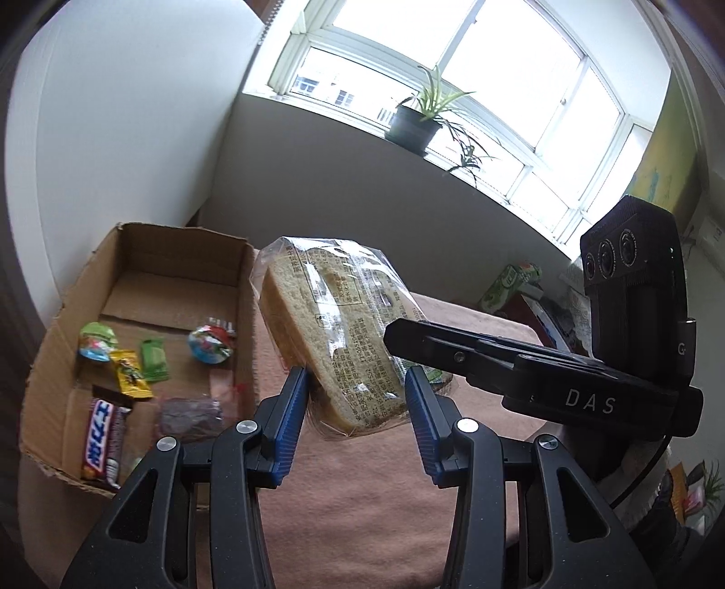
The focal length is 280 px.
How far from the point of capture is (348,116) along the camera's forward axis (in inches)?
45.74

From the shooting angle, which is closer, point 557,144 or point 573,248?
point 557,144

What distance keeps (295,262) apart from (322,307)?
26 millimetres

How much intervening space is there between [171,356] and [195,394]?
44 millimetres

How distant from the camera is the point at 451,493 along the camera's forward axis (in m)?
0.215

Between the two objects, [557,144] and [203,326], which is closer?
[203,326]

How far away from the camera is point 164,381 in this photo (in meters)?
0.184

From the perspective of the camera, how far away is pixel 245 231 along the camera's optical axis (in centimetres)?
76.8

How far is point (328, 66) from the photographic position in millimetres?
1017

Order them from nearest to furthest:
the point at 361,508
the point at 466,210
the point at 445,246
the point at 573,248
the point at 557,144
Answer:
the point at 361,508 → the point at 466,210 → the point at 445,246 → the point at 557,144 → the point at 573,248

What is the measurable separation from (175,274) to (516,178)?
1974mm

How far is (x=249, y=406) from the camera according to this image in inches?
6.42

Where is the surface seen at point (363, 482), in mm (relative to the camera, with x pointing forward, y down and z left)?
(198, 151, -5)

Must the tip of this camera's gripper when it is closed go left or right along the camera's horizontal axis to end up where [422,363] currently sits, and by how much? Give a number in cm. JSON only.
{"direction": "right", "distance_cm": 2.6}

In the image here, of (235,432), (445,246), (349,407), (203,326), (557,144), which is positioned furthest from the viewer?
(557,144)

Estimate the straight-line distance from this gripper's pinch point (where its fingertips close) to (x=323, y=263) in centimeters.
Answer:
5.5

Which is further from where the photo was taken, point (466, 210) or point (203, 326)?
point (466, 210)

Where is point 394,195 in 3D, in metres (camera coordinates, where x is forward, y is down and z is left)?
(0.770, -0.311, -0.108)

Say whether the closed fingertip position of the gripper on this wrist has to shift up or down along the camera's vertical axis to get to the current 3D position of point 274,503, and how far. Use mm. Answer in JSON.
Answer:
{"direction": "down", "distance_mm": 113}

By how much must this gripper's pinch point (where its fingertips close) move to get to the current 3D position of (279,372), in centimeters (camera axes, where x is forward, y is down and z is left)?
(12.0, 3.2, 7.3)

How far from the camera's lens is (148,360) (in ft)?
0.609

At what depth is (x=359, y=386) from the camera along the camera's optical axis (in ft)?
0.358

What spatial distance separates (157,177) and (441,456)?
1.570ft

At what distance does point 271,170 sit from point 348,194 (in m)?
0.226

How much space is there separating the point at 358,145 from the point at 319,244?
648 millimetres

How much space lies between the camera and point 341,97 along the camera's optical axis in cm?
114.3

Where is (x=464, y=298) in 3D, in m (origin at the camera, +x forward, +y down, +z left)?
(1.099, -0.011, -0.443)
